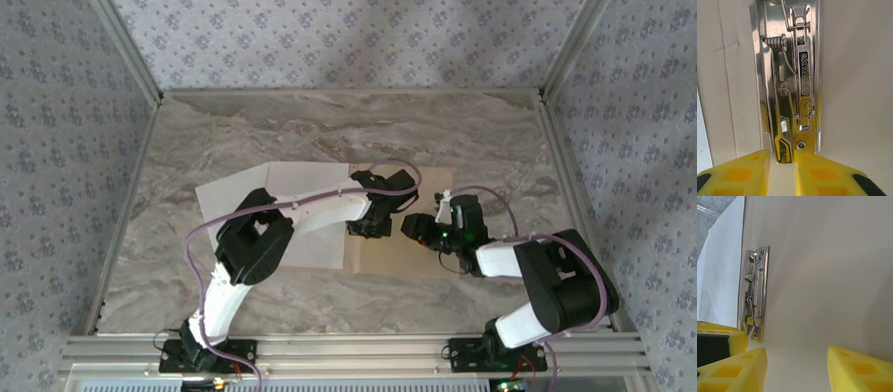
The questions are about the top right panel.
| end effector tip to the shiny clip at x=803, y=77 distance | 5 centimetres |
